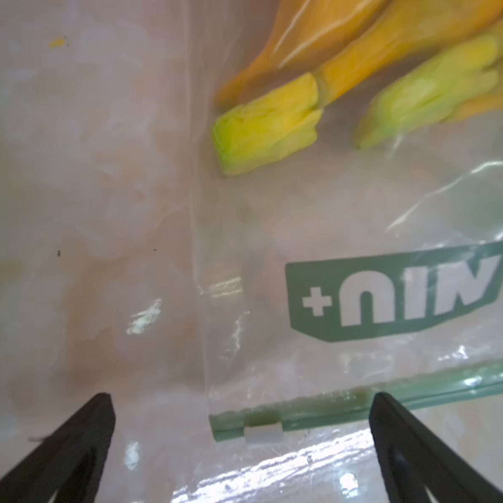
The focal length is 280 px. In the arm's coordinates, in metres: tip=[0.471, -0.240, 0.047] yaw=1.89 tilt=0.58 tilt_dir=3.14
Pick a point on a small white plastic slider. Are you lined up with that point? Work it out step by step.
Small white plastic slider: at (256, 439)
Where the gripper would land: (233, 374)
Error right in the picture ≈ 0.008 m
Error up in the picture ≈ -0.023 m
Picture right, in the arm's axes = (cos(yaw), sin(yaw)) = (cos(1.89), sin(1.89)) = (-0.314, 0.949)
Picture up, in the arm's axes = (-sin(yaw), cos(yaw)) = (-0.949, -0.314)
Move = error right · picture right + error up · picture up = 0.008 · (-0.314, 0.949) + (-0.023) · (-0.949, -0.314) = (0.019, 0.015) m
Target = tip + move = (0.471, -0.240) + (0.019, 0.015) = (0.490, -0.225) m
Distance to move = √(0.019² + 0.015²) = 0.024 m
Lined up (within 0.02 m)? 0.024 ≥ 0.02, so no
